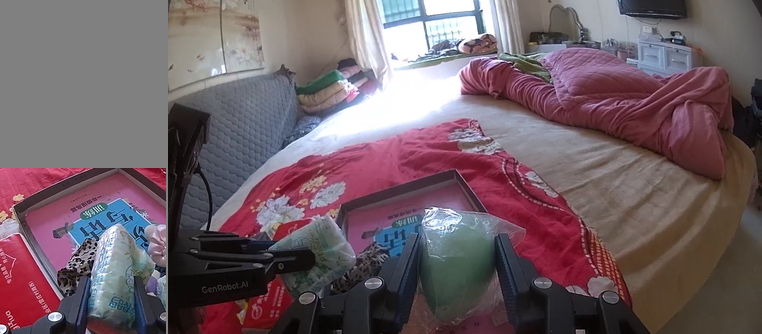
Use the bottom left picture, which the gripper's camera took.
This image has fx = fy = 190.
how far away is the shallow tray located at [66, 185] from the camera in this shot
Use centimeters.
30.7 centimeters

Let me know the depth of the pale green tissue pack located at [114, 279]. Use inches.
4.0 inches

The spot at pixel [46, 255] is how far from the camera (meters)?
0.258 meters

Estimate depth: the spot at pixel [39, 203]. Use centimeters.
29.8 centimeters

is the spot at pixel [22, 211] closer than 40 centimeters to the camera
yes

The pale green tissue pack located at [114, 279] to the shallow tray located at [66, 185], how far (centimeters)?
24.6 centimeters

